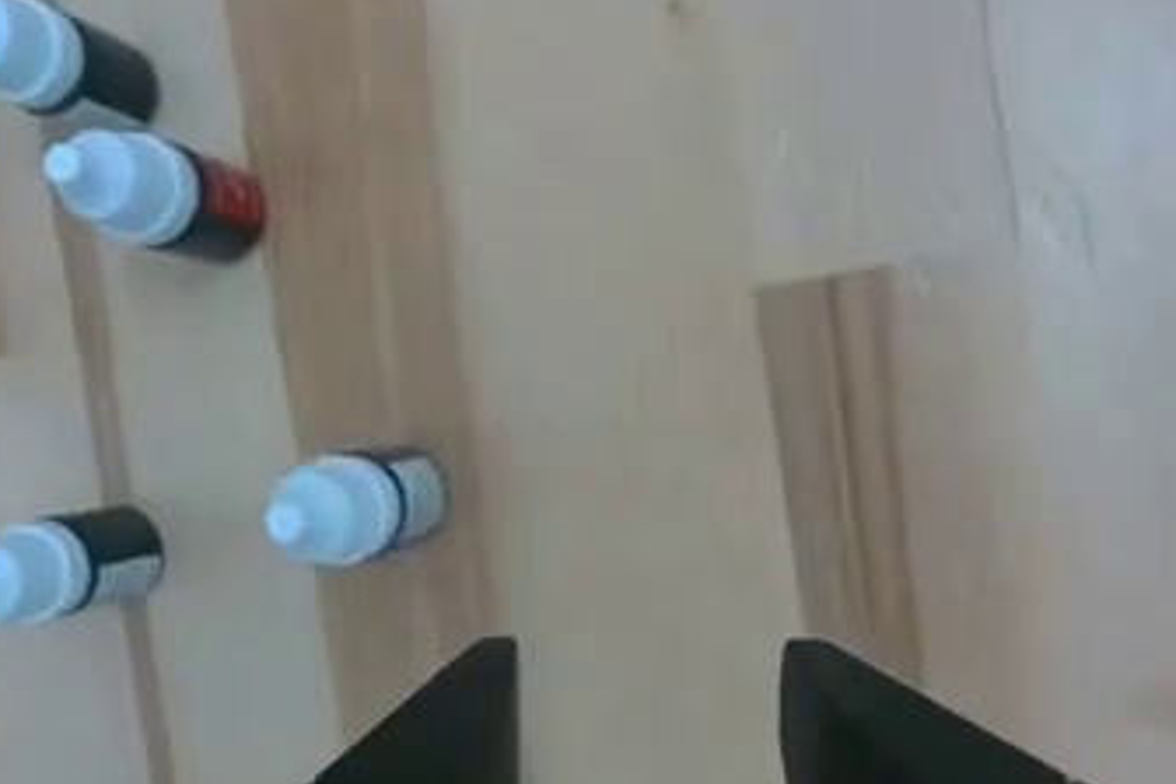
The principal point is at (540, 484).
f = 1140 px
Operator: Estimate the camera-relative 3D coordinates of the tiny white-capped bottle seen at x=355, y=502. Units: centimeters. Axes: x right, y up, z backward.
Robot: -2.9, -0.3, -17.7
